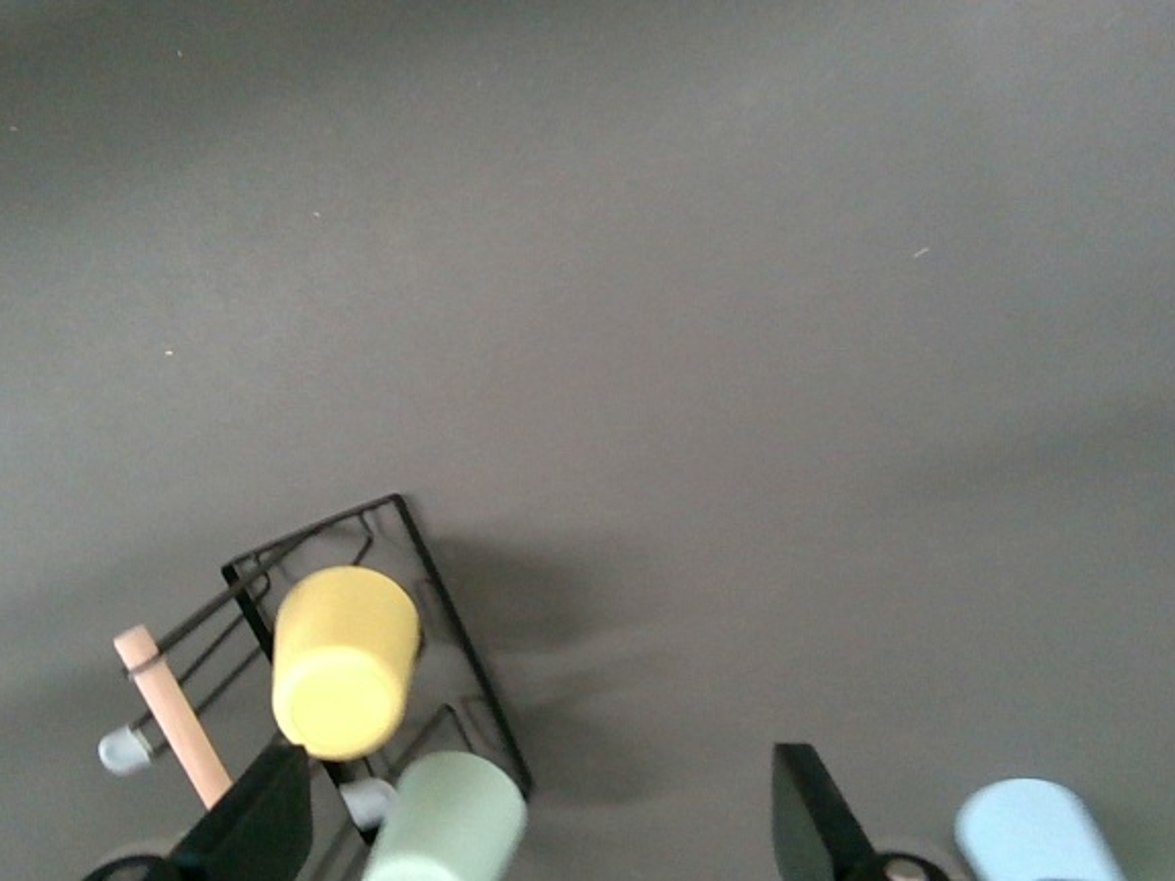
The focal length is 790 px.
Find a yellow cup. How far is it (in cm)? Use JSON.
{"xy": [348, 622], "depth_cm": 38.0}
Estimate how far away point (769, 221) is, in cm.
42.7
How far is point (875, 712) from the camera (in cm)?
50.3
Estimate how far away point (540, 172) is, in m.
0.432
